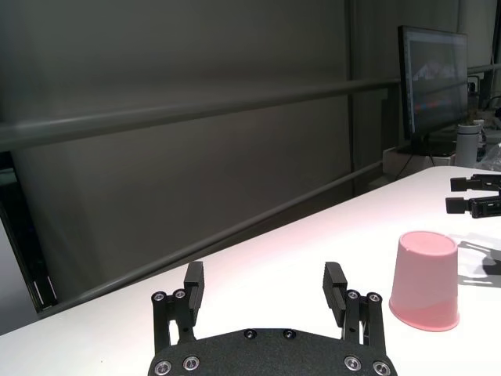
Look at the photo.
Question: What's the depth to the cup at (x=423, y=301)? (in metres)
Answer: around 0.300 m

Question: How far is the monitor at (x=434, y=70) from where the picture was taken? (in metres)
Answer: around 1.140 m

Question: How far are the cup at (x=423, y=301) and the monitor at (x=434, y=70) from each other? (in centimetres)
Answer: around 113.3 cm

